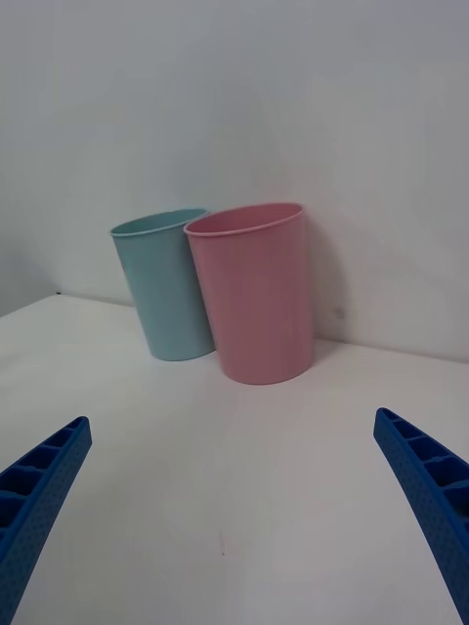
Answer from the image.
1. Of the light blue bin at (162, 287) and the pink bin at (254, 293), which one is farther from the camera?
The light blue bin is further away.
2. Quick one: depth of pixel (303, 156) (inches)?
That's 20.6 in.
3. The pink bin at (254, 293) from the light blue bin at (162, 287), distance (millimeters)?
169 mm or so.
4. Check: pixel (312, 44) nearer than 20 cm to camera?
No.
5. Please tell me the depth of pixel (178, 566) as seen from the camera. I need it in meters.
I'd say 0.323 m.
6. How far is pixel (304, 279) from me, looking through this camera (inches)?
Around 20.3 in.
